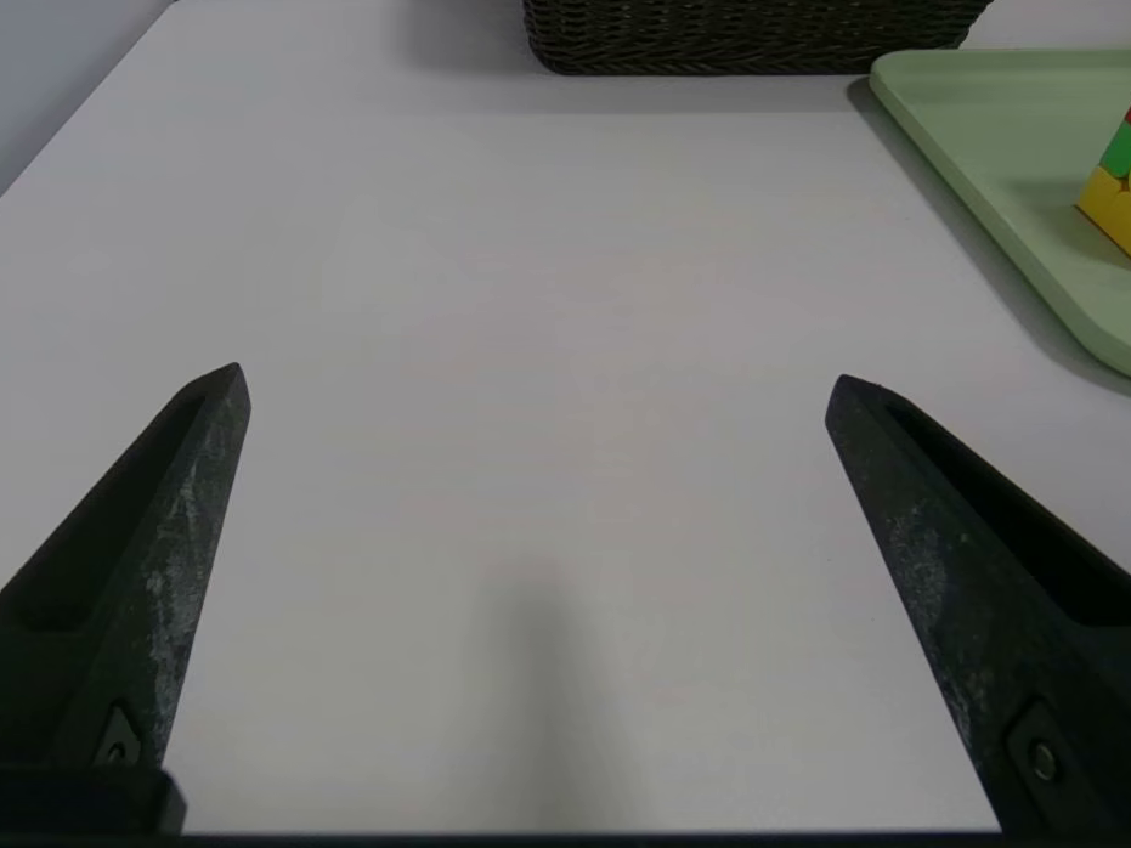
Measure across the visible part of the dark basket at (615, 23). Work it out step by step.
Physical size ≈ 23.5 cm
Edge pixels: (526, 23), (972, 23)
Size in the image = 972 - 526 = 446 px
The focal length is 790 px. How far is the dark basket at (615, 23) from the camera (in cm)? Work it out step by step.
Depth = focal length × physical size / size in the image = 790 × 23.5 / 446 = 41.6 cm
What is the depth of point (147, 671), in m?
0.082
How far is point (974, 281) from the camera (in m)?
0.295
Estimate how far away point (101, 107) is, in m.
0.424
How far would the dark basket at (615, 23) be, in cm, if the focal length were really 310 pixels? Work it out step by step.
Depth = focal length × physical size / size in the image = 310 × 23.5 / 446 = 16.3 cm
